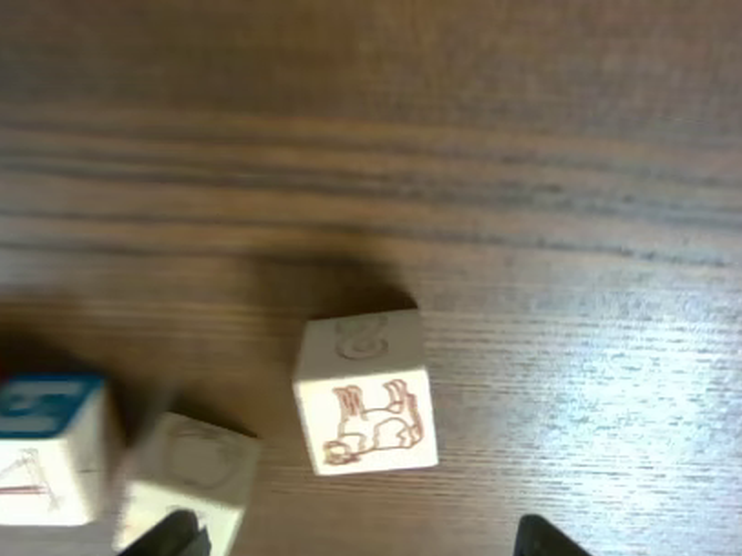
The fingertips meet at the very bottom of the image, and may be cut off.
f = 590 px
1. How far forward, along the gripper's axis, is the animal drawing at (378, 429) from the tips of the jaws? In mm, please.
approximately 45 millimetres
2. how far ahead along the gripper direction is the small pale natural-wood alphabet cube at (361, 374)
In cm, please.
approximately 4.5 centimetres
